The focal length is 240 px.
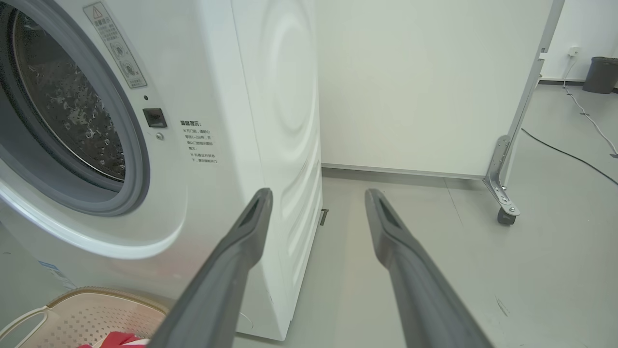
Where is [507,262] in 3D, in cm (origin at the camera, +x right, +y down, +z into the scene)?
(53.0, 19.1, 60.3)

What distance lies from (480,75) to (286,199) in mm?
670

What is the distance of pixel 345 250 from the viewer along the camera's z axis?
684 millimetres

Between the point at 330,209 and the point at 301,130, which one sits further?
the point at 330,209

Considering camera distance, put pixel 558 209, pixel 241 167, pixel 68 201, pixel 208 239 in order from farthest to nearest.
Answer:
1. pixel 558 209
2. pixel 68 201
3. pixel 208 239
4. pixel 241 167

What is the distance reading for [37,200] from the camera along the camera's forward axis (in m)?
0.400

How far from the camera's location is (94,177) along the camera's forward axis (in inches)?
16.78

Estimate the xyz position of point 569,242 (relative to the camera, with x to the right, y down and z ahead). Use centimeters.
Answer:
(75.7, 15.1, 63.6)

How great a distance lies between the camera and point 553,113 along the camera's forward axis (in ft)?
5.124

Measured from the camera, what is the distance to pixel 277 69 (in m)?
0.333

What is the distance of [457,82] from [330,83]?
374 mm

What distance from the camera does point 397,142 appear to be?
32.10 inches

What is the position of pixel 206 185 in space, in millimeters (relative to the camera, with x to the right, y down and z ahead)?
(-112, -6, 266)

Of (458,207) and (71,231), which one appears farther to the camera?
(458,207)

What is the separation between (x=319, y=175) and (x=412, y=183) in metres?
0.408

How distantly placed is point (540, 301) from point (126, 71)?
2.796ft

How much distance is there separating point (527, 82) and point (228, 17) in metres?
0.821

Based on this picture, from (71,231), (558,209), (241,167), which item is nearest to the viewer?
(241,167)

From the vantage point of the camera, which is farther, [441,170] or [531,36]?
[441,170]

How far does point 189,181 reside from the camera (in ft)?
0.878

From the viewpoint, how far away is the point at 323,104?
31.68 inches

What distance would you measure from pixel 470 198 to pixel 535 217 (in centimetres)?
19.1

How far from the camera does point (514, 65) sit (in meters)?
0.620
